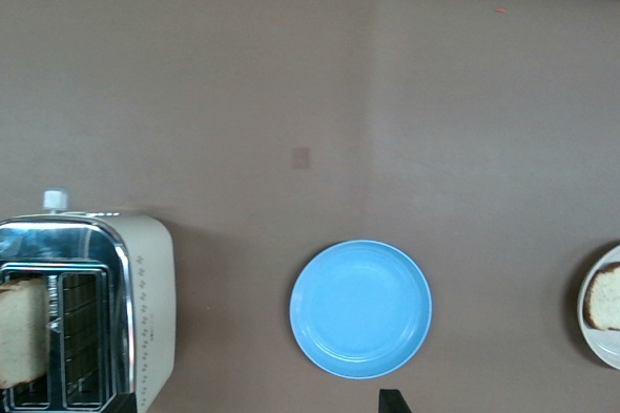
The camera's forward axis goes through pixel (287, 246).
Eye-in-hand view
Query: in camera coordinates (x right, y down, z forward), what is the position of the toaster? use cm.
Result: (-17.6, 1.7, 39.4)
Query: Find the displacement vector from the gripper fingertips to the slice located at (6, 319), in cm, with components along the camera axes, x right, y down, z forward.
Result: (-24.9, 0.6, 20.9)
